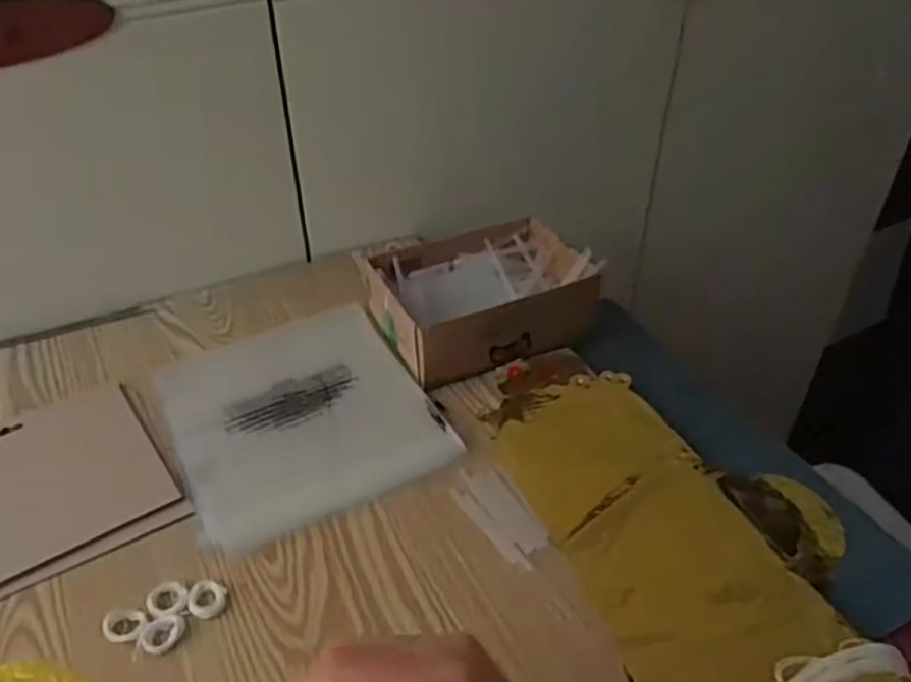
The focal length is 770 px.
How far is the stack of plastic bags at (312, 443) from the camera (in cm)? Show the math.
Edges: (185, 485), (424, 390)
True size ≈ 22.2 cm
Size in pixels = √((424 - 185)² + (485 - 390)²) = 257 px
Depth = focal length · true size / size in pixels = 770 · 22.2 / 257 = 66.5 cm
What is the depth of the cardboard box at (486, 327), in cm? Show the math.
Edges: (378, 326), (600, 273)
True size ≈ 21.3 cm
Size in pixels = √((600 - 378)² + (326 - 273)²) = 228 px
Depth = focal length · true size / size in pixels = 770 · 21.3 / 228 = 71.9 cm
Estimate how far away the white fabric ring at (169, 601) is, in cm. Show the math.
Edges: (145, 599), (187, 599)
True size ≈ 2.9 cm
Size in pixels = 187 - 145 = 42 px
Depth = focal length · true size / size in pixels = 770 · 2.9 / 42 = 53.2 cm
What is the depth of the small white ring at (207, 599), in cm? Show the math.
Edges: (187, 598), (228, 598)
True size ≈ 2.8 cm
Size in pixels = 228 - 187 = 41 px
Depth = focal length · true size / size in pixels = 770 · 2.8 / 41 = 52.6 cm
